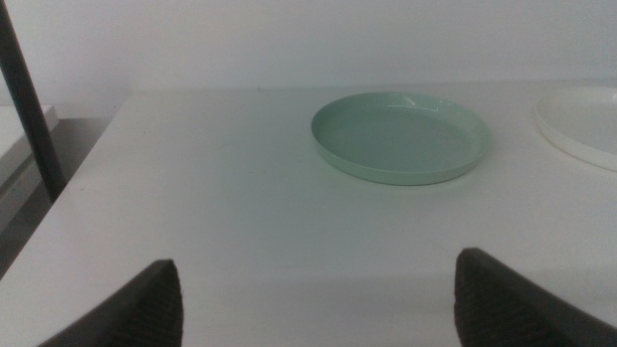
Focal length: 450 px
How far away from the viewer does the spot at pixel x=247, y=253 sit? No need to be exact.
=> 35 centimeters
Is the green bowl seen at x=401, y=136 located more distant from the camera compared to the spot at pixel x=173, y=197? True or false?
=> true
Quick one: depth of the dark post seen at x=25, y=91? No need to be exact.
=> 38 centimeters
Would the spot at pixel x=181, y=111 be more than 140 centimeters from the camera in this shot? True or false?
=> false
